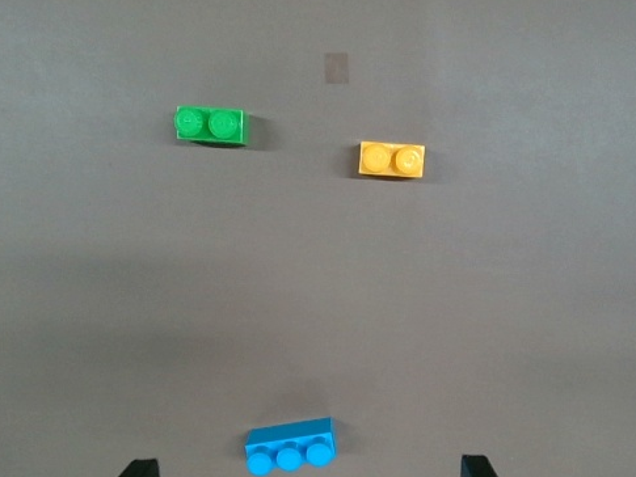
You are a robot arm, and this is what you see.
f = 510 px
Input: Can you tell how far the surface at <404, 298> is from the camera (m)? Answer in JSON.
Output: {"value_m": 0.550}
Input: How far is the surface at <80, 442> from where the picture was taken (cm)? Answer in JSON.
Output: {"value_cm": 58.1}
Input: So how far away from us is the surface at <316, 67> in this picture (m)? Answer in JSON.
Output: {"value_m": 0.527}
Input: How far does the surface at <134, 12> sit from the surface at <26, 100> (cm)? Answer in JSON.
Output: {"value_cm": 14.2}
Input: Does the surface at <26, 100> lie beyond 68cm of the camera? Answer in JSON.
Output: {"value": false}
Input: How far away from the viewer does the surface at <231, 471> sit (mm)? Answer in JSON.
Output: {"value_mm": 579}
